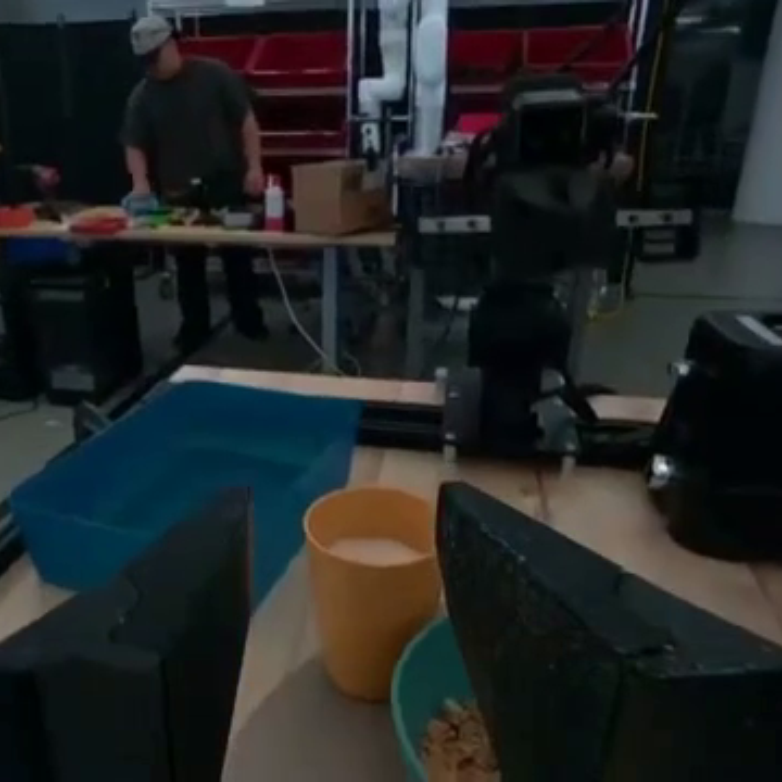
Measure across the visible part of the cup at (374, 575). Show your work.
Physical size: about 11.6 cm
Edges: (366, 487), (386, 698)
Size in pixels = sqrt((386 - 366)^2 + (698 - 487)^2) = 212 px
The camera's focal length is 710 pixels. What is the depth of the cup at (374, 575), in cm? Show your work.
Distance = focal length * physical size / size in pixels = 710 * 11.6 / 212 = 38.8 cm
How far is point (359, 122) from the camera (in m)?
2.594
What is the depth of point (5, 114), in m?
4.465
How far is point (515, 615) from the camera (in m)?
0.079
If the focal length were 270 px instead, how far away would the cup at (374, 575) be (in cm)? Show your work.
Distance = focal length * physical size / size in pixels = 270 * 11.6 / 212 = 14.8 cm
